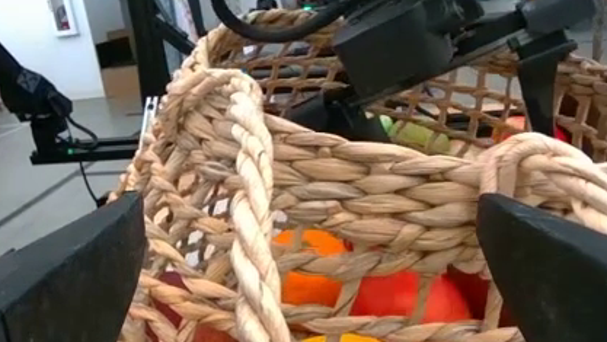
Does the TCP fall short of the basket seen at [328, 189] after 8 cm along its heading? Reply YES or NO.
NO
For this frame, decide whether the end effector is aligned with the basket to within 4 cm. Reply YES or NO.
YES
